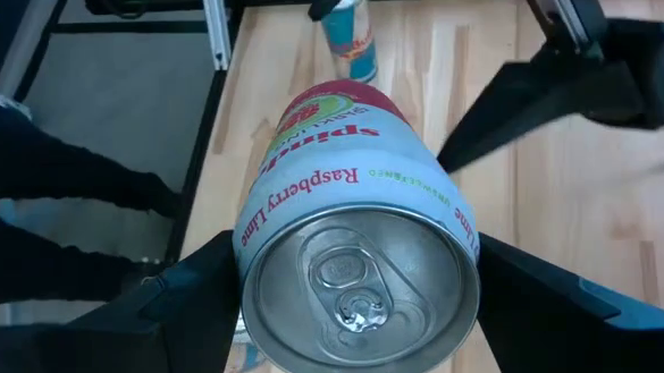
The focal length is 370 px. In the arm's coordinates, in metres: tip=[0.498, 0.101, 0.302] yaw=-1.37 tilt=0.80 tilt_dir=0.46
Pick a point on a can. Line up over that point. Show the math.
Can: pixel (356, 237)
Where the gripper would land: (364, 252)
Error right in the picture ≈ 0.002 m
Error up in the picture ≈ -0.001 m
Picture right, in the arm's axes = (cos(yaw), sin(yaw)) = (cos(-1.37), sin(-1.37)) = (0.199, -0.980)
Picture up, in the arm's axes = (-sin(yaw), cos(yaw)) = (0.980, 0.199)
Move = error right × picture right + error up × picture up = 0.002 × (0.199, -0.980) + (-0.001) × (0.980, 0.199) = (-0.001, -0.002) m
Target = tip + move = (0.498, 0.101) + (-0.001, -0.002) = (0.497, 0.099) m
Length of the move = √((-0.001)² + (-0.002)²) = 0.002 m
Lined up to begin with (within 0.02 m)? 0.002 < 0.02, so yes
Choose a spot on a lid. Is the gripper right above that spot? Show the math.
Lid: pixel (361, 293)
Where the gripper would land: (364, 252)
Error right in the picture ≈ 0.002 m
Error up in the picture ≈ -0.013 m
Picture right, in the arm's axes = (cos(yaw), sin(yaw)) = (cos(-1.37), sin(-1.37)) = (0.199, -0.980)
Picture up, in the arm's axes = (-sin(yaw), cos(yaw)) = (0.980, 0.199)
Move = error right × picture right + error up × picture up = 0.002 × (0.199, -0.980) + (-0.013) × (0.980, 0.199) = (-0.012, -0.005) m
Target = tip + move = (0.498, 0.101) + (-0.012, -0.005) = (0.486, 0.096) m
Length of the move = √((-0.012)² + (-0.005)²) = 0.013 m
Lined up (within 0.02 m)? 0.013 < 0.02, so yes
